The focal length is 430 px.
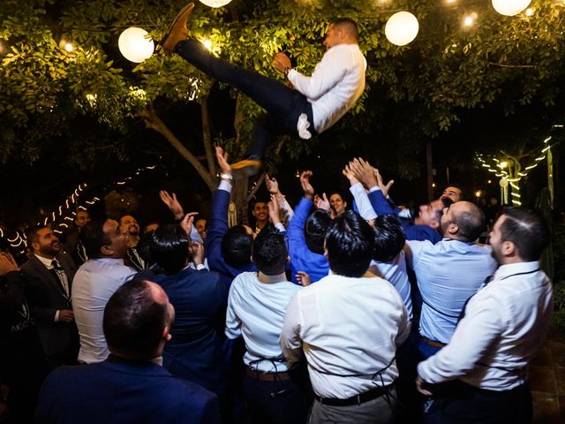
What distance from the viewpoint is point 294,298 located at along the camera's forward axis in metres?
2.18

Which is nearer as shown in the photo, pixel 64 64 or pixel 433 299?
pixel 433 299

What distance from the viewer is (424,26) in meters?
6.85

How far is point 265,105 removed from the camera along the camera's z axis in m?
3.28

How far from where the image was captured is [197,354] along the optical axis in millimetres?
2854

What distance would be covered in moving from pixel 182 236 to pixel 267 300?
74 cm

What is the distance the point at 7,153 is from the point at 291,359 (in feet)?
23.3

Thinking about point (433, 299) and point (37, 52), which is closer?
point (433, 299)

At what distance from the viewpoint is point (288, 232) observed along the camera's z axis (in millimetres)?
3662

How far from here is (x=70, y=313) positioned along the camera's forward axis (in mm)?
3707

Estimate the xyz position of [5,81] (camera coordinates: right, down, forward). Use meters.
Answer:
(-3.35, -1.58, 5.23)

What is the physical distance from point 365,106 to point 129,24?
17.3 ft

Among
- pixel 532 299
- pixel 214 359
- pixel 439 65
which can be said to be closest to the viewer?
pixel 532 299

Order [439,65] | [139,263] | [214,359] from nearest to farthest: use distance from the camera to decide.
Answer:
[214,359] < [139,263] < [439,65]

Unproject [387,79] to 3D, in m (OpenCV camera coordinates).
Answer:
(1.81, -2.27, 7.41)

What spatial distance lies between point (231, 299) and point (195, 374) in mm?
551

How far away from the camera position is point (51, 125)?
330 inches

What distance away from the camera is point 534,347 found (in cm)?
223

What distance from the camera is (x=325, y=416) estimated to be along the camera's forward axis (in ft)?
7.14

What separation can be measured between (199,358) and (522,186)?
48.4ft

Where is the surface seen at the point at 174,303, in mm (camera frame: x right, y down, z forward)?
(-683, 577, 2723)

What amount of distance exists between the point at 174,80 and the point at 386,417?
4630mm

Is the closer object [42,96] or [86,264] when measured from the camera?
[86,264]
